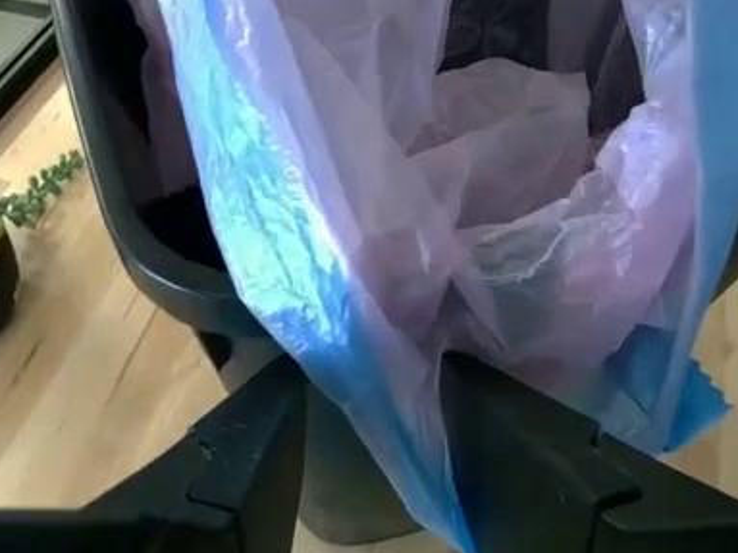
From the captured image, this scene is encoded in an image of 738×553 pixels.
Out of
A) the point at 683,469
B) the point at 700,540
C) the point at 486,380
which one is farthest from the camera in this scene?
the point at 683,469

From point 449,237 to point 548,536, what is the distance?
0.047 metres

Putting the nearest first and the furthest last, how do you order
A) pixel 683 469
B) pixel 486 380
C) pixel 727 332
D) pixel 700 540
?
pixel 700 540 → pixel 486 380 → pixel 683 469 → pixel 727 332

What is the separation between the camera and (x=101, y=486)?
0.351 metres

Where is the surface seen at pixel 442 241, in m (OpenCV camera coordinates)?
(0.011, -0.005, 0.099)

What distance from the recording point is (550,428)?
7.7 cm

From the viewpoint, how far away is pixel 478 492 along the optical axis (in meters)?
0.088

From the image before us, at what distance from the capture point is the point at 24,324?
0.406 m

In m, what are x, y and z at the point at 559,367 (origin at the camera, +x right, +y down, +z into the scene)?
(0.032, 0.016, 0.111)

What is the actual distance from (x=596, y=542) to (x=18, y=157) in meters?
0.547

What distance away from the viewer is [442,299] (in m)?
0.101

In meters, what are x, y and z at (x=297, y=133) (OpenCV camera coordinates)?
(-0.011, -0.021, 0.091)

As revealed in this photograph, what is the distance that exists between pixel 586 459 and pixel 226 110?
6.8cm

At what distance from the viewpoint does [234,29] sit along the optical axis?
0.091m

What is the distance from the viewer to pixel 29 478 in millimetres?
351

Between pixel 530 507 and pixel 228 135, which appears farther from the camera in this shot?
pixel 228 135

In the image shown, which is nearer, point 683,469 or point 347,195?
point 347,195

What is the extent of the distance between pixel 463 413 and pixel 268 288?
34 mm

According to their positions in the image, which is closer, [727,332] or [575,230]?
[575,230]

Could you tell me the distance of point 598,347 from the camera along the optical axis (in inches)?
4.30

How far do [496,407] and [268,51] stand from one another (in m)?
0.060

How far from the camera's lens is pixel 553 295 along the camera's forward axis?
0.104 metres

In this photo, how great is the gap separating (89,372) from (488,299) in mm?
355
